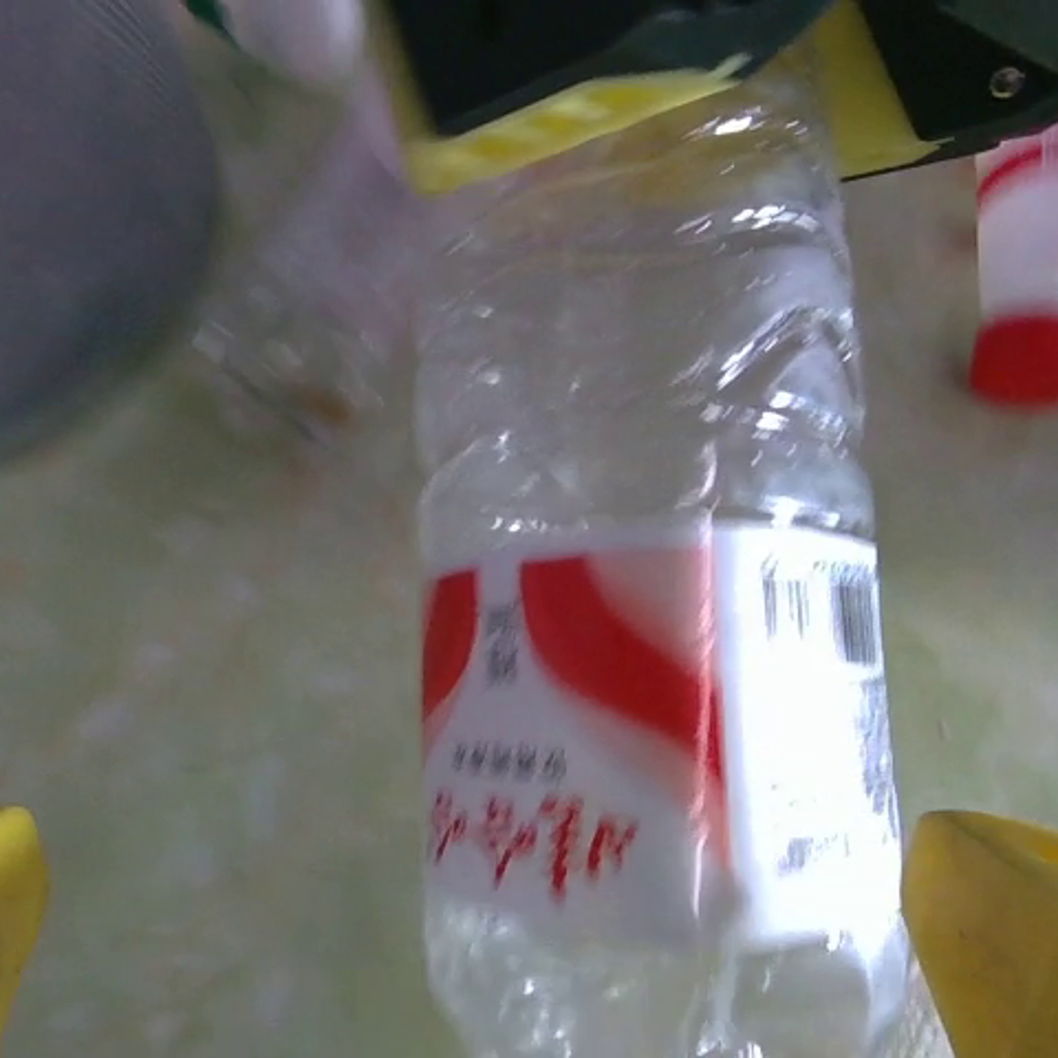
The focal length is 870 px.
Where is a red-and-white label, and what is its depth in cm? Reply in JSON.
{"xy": [620, 792], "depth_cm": 10.3}
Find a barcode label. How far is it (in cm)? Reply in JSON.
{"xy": [825, 607], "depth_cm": 11.1}
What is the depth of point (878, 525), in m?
0.250
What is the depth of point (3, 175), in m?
0.212
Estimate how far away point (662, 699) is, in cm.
10.3
